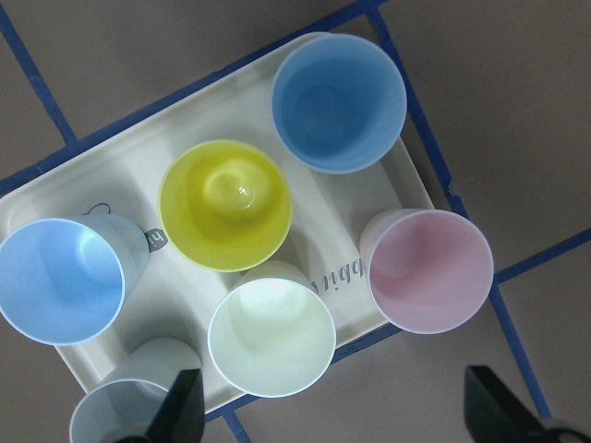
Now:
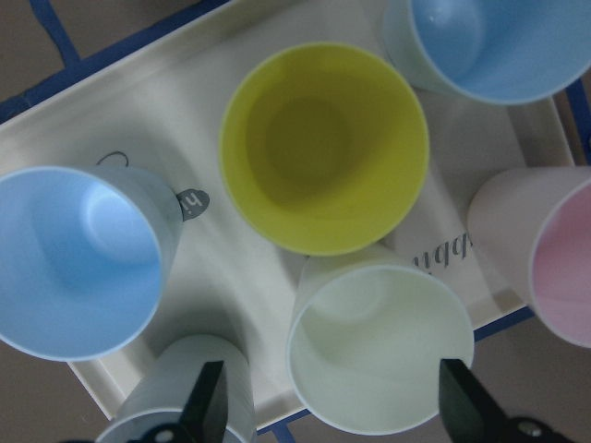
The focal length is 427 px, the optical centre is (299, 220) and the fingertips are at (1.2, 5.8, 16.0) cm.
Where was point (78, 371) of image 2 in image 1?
[64, 354]
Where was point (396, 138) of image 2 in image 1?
[281, 194]
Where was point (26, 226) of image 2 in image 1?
[36, 258]
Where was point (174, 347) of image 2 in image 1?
[143, 347]
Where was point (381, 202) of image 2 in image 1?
[273, 236]
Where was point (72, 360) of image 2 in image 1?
[58, 345]
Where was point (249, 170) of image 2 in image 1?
[189, 216]
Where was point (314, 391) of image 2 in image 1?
[233, 369]
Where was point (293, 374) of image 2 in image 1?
[213, 354]
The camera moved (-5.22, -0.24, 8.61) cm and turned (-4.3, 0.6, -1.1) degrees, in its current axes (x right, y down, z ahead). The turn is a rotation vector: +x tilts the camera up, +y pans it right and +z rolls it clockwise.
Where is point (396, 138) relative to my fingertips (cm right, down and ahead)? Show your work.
Match in image 1: (281, 194)
Lens distortion: small
Corrected for the turn = (281, 194) rotated by (4.3, -0.6, 1.1) degrees = (277, 161)
Shift in x = 277 - 396 = -119 px
Pixels from centre = 277 - 299 = -22 px
Depth = (focal length * move right - pixels from centre * move ahead) / shift = (427 * (-5.22) - (-22) * 8.61) / (-119) = (-2228.94 - (-189.42)) / (-119) = -2039.52 / (-119) = 17.1 cm
Right of the camera = (x - centre x) * depth / focal length = (396 - 299) * 17.1 / 427 = 3.9 cm
Down from the camera = (y - centre y) * depth / focal length = (138 - 220) * 17.1 / 427 = -3.3 cm
From the fingertips = (right, down, depth) - fingertips = (3.9, -3.3, 17.1) - (1.2, 5.8, 16.0) = (2.7, -9.1, 1.1) cm
Is that point where the fingertips would close? no
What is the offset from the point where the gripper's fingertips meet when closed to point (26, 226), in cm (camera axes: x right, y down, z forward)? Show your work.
Match in image 1: (36, 258)
Lens distortion: small
Corrected for the turn = (36, 258) rotated by (4.3, -0.6, 1.1) degrees = (30, 221)
Shift in y = 221 - 226 = -5 px, too small to triangulate
Depth ≈ 17.5 cm
Right of the camera = (x - centre x) * depth / focal length = (26 - 299) * 17.5 / 427 = -11.2 cm
Down from the camera = (y - centre y) * depth / focal length = (226 - 220) * 17.5 / 427 = 0.2 cm
From the fingertips = (right, down, depth) - fingertips = (-11.2, 0.2, 17.5) - (1.2, 5.8, 16.0) = (-12.4, -5.6, 1.5) cm
Is that point where the fingertips would close? no
